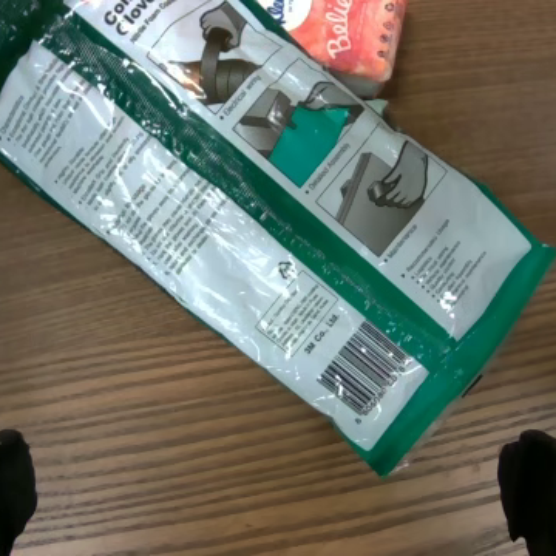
Can the hand, opened 0.06m, get around the barcode? Return a boolean. true
Estimate how far from the lens the barcode is. A rough figure will do. 0.23m
Please give distance of the barcode at [363, 369] from the package at [351, 260]. A rough figure will do. 0.05m
